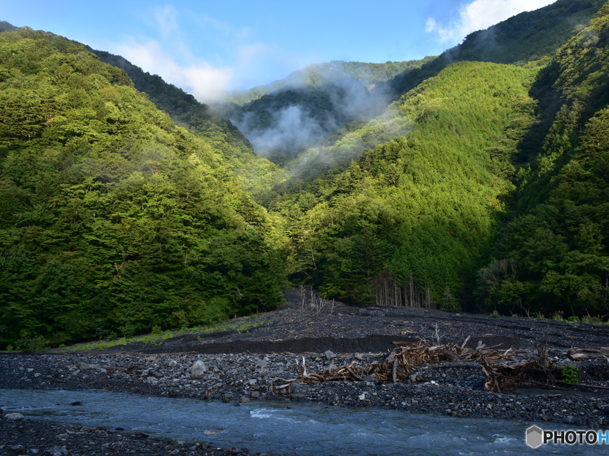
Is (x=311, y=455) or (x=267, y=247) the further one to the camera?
(x=267, y=247)

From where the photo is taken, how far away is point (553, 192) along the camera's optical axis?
164ft

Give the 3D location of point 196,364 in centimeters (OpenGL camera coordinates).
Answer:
(-431, -548, -1626)

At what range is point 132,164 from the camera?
154ft

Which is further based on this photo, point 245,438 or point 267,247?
point 267,247

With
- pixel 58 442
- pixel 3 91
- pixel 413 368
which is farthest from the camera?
pixel 3 91

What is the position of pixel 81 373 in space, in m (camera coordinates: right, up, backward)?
(-9.17, -6.00, -16.70)

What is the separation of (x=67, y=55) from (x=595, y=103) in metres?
93.5

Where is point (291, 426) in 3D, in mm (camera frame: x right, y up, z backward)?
(-335, -4962, -10146)

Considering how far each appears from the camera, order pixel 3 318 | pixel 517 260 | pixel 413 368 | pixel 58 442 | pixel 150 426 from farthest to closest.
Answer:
pixel 517 260
pixel 3 318
pixel 413 368
pixel 150 426
pixel 58 442

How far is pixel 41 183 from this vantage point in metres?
38.6

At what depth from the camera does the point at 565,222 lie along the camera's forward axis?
43.0 metres

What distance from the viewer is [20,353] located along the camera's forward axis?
23474 millimetres

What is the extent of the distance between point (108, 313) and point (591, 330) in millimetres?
33315

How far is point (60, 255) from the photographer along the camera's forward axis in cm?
3214

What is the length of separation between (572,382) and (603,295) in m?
30.5

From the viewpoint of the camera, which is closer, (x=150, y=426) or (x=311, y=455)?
(x=311, y=455)

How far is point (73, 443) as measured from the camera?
7865 millimetres

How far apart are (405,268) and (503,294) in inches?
623

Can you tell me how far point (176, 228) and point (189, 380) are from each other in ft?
84.5

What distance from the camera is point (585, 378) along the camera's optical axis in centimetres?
1172

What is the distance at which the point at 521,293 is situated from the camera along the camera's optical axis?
4343 centimetres

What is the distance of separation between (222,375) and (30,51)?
86.6 meters
